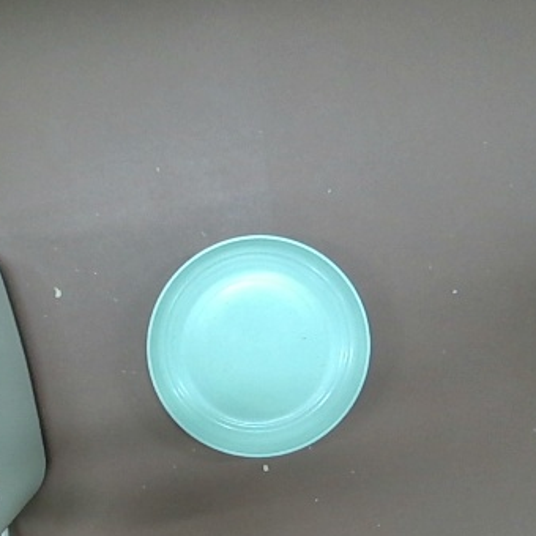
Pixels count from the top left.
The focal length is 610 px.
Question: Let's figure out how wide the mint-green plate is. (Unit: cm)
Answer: I'd say 20 centimeters.

